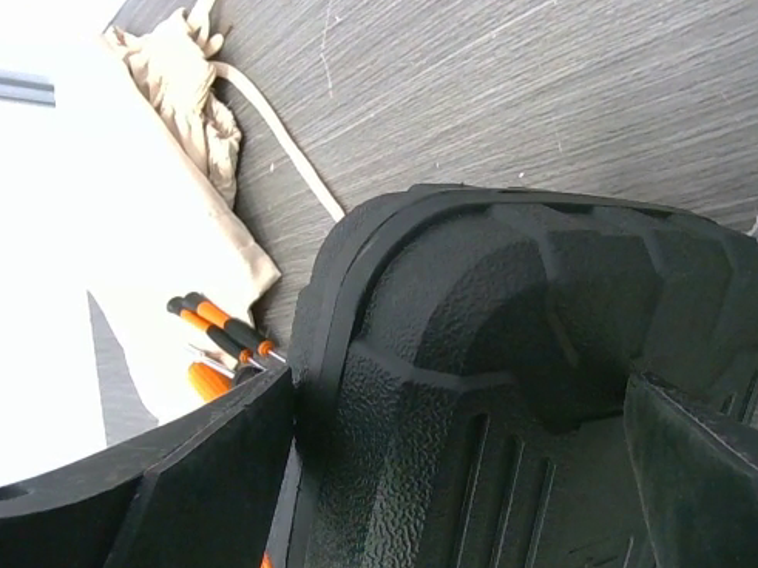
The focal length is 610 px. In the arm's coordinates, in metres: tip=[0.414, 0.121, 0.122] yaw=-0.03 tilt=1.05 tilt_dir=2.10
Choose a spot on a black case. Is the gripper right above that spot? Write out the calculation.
Black case: at (473, 326)
Going straight down, the gripper lands at: (458, 383)
Gap right in the picture ≈ 0.027 m
Gap up in the picture ≈ 0.017 m
Picture right, in the arm's axes = (cos(yaw), sin(yaw)) = (cos(-0.03), sin(-0.03)) = (1.000, -0.030)
Picture up, in the arm's axes = (-sin(yaw), cos(yaw)) = (0.030, 1.000)
Move = gap right × picture right + gap up × picture up = 0.027 × (1.000, -0.030) + 0.017 × (0.030, 1.000) = (0.028, 0.016) m
New position = tip + move = (0.414, 0.121) + (0.028, 0.016) = (0.442, 0.137) m
Length of the move = √(0.028² + 0.016²) = 0.032 m
Lined up (within 0.02 m)? 0.032 ≥ 0.02, so no
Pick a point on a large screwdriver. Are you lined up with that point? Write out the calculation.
Large screwdriver: at (240, 331)
Going straight down, the gripper lands at: (458, 383)
Gap right in the picture ≈ -0.308 m
Gap up in the picture ≈ -0.010 m, after correcting for the viewing angle (in raw pixels, the point is above the landing spot)
Picture right, in the arm's axes = (cos(yaw), sin(yaw)) = (cos(-0.03), sin(-0.03)) = (1.000, -0.030)
Picture up, in the arm's axes = (-sin(yaw), cos(yaw)) = (0.030, 1.000)
Move = gap right × picture right + gap up × picture up = -0.308 × (1.000, -0.030) + (-0.010) × (0.030, 1.000) = (-0.308, -0.001) m
New position = tip + move = (0.414, 0.121) + (-0.308, -0.001) = (0.106, 0.120) m
Length of the move = √((-0.308)² + (-0.001)²) = 0.308 m
Lined up (within 0.02 m)? 0.308 ≥ 0.02, so no
